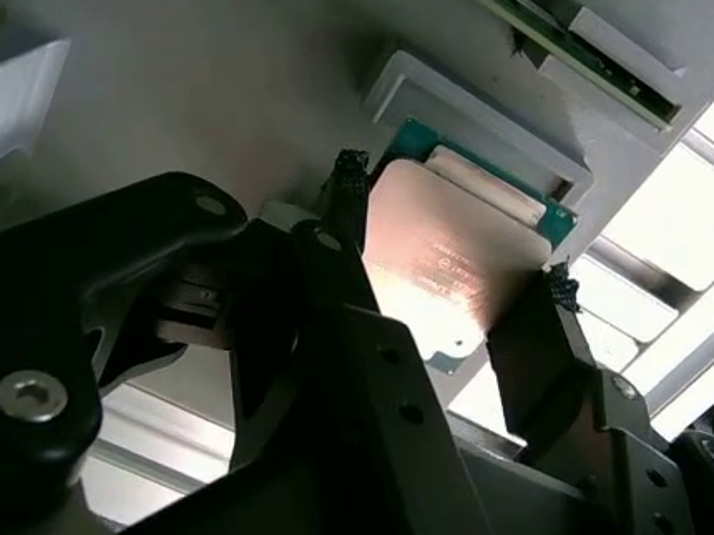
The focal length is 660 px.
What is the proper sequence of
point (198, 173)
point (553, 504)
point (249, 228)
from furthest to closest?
point (198, 173) → point (249, 228) → point (553, 504)

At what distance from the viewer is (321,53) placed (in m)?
0.160

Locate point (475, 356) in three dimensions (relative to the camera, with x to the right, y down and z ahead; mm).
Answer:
(37, 27, 200)

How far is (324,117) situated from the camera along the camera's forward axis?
168 millimetres

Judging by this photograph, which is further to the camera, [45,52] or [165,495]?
[165,495]

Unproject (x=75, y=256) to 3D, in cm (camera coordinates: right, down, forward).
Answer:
(-3.6, -0.1, 8.6)

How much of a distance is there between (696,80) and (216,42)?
0.116 m

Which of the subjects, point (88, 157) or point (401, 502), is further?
point (88, 157)

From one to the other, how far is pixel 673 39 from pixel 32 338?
14.8 centimetres

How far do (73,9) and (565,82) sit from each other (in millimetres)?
114

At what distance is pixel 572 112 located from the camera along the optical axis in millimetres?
162

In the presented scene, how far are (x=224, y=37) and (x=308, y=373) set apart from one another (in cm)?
10.3

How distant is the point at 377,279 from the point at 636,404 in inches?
2.41

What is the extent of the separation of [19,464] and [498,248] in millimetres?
106

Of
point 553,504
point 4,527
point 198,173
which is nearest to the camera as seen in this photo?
point 4,527

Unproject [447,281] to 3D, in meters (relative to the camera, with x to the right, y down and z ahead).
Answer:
(0.021, 0.003, 0.148)

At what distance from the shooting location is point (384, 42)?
0.158m

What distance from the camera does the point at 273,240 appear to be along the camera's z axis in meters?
0.115

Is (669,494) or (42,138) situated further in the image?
(42,138)

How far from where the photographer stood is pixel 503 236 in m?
0.142

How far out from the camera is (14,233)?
3.34 inches

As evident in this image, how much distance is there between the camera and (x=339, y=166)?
0.455 feet

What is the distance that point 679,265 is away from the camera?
19.0 centimetres
